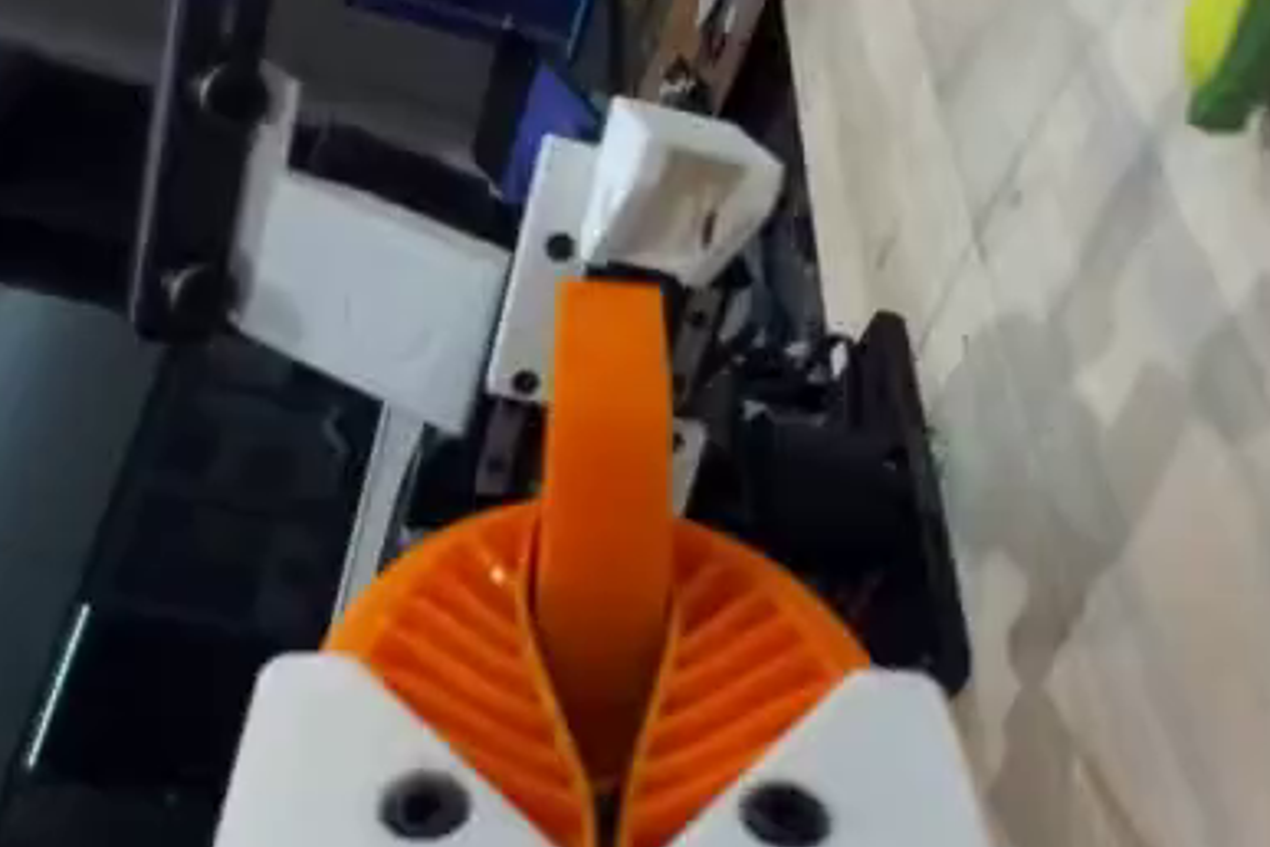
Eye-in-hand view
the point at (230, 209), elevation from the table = 283 mm
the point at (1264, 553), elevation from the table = 0 mm
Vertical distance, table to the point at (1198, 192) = 0 mm
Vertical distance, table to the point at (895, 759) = 168 mm
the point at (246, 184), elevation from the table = 279 mm
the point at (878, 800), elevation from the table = 171 mm
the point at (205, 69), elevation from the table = 296 mm
